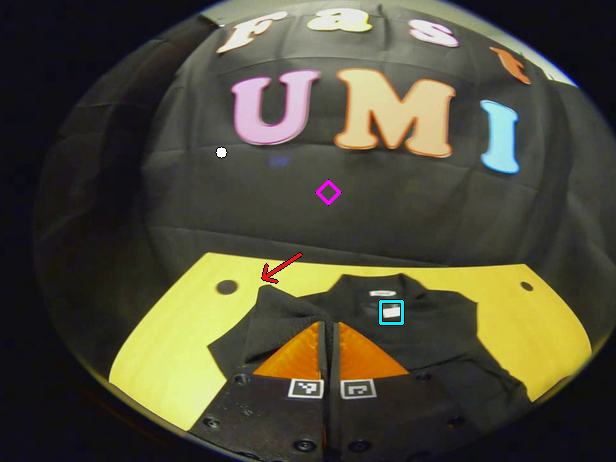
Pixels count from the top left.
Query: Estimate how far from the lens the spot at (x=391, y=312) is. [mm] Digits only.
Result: 310
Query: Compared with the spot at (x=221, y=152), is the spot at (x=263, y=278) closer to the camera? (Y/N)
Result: Y.
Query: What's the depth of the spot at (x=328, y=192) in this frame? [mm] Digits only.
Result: 575
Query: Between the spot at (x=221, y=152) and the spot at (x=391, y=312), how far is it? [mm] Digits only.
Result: 709
